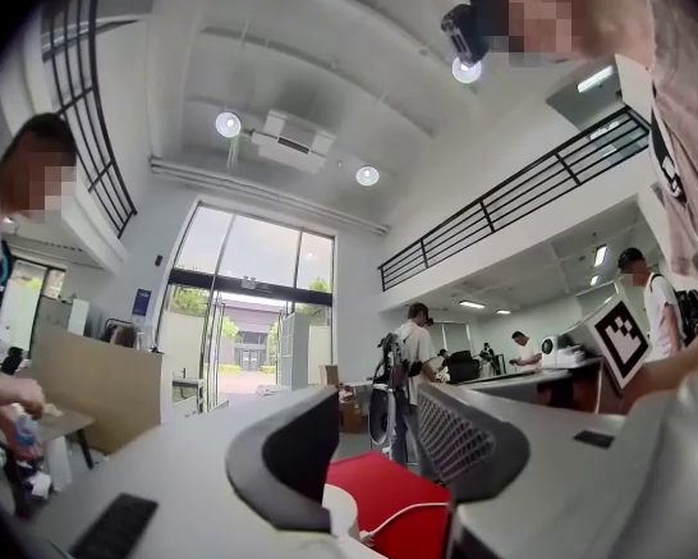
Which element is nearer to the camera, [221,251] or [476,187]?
[476,187]

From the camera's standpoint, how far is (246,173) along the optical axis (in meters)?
3.468

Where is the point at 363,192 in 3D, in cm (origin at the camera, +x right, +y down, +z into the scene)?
(31.2, -200.1, 424.9)

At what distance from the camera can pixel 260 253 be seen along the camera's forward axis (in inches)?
145.31

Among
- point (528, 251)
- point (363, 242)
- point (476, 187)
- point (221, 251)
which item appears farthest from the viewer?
point (363, 242)

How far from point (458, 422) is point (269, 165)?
462.1 cm

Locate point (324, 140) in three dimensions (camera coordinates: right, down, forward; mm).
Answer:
(-479, -2463, 3051)

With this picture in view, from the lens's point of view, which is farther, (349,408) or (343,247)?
(343,247)

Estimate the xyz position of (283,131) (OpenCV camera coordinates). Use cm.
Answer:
(-117.2, -255.5, 286.4)

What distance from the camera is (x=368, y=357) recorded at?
362.8cm

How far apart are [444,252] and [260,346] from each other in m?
3.699

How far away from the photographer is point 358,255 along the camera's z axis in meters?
4.274

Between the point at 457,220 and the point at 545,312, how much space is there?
135.36 inches

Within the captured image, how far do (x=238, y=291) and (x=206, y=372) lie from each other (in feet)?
4.972

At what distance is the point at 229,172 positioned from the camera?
331.1 cm

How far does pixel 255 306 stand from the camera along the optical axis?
3.499 m

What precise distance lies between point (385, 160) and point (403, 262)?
2111mm

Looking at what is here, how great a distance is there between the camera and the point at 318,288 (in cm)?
395.1

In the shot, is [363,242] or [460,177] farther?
[363,242]

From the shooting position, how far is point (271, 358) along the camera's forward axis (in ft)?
10.895

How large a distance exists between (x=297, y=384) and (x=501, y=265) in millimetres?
3388

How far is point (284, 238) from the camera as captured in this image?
158.93 inches

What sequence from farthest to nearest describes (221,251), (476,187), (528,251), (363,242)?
(363,242)
(221,251)
(476,187)
(528,251)
